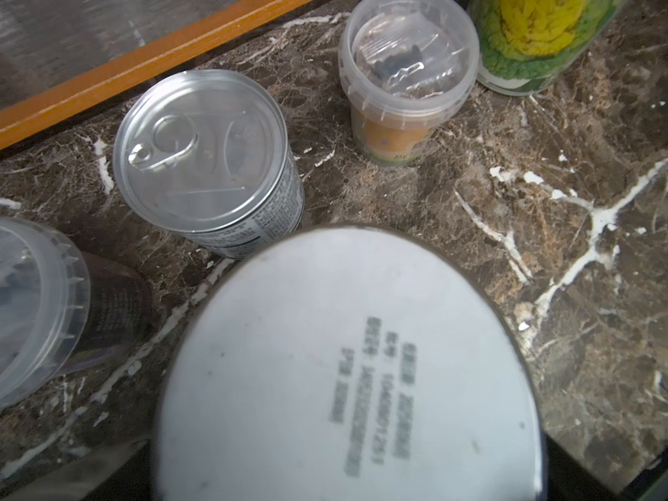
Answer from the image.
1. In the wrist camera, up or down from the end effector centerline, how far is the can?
6.2 centimeters up
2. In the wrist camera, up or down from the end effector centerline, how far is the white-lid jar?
3.9 centimeters up
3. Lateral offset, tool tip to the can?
6.7 centimeters to the left
